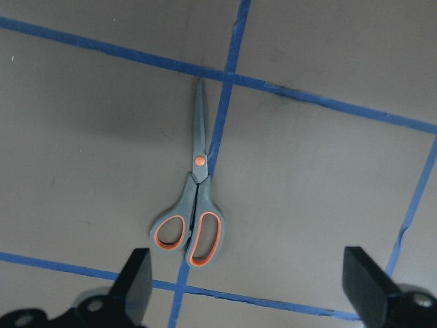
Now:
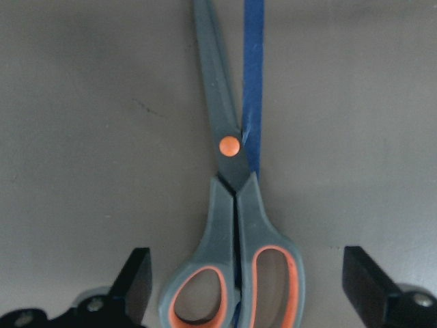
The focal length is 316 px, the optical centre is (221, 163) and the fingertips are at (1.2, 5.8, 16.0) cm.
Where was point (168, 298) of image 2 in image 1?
[155, 227]
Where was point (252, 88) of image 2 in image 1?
[216, 135]
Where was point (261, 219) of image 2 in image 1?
[208, 198]
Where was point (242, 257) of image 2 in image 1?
[195, 214]
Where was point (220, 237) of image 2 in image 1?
[187, 203]
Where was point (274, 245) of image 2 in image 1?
[212, 212]
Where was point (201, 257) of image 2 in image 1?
[175, 210]
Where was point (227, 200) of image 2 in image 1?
[193, 186]
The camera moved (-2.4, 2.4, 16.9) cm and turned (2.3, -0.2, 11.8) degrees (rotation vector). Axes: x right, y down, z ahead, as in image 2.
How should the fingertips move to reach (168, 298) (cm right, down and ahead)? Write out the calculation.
Same point in image 1: (155, 227)
Lens distortion: small
Without the rotation = (155, 227) rotated by (-2.3, 0.2, -11.8) degrees = (171, 252)
Shift in y = 252 - 298 = -46 px
Pixels from centre = 252 - 163 = 89 px
Depth = (focal length * move down - pixels from centre * move ahead) / shift = (316 * 2.4 - 89 * 16.9) / (-46) = (758.4 - 1504.1) / (-46) = -745.7 / (-46) = 16.2 cm
Right of the camera = (x - centre x) * depth / focal length = (168 - 221) * 16.2 / 316 = -2.7 cm
Down from the camera = (y - centre y) * depth / focal length = (298 - 163) * 16.2 / 316 = 6.9 cm
From the fingertips = (right, down, depth) - fingertips = (-2.7, 6.9, 16.2) - (1.2, 5.8, 16.0) = (-3.9, 1.1, 0.2) cm
Would the fingertips close on that exact spot? maybe
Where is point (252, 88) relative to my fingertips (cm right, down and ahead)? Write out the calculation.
Same point in image 1: (216, 135)
Lens distortion: small
Without the rotation = (216, 135) rotated by (-2.3, 0.2, -11.8) degrees = (213, 149)
Shift in y = 149 - 88 = 61 px
Pixels from centre = 149 - 163 = -14 px
Depth = (focal length * move down - pixels from centre * move ahead) / shift = (316 * 2.4 - (-14) * 16.9) / 61 = (758.4 - (-236.6)) / 61 = 995 / 61 = 16.3 cm
Right of the camera = (x - centre x) * depth / focal length = (252 - 221) * 16.3 / 316 = 1.6 cm
Down from the camera = (y - centre y) * depth / focal length = (88 - 163) * 16.3 / 316 = -3.9 cm
From the fingertips = (right, down, depth) - fingertips = (1.6, -3.9, 16.3) - (1.2, 5.8, 16.0) = (0.4, -9.7, 0.3) cm
Would the fingertips close on that exact spot? no
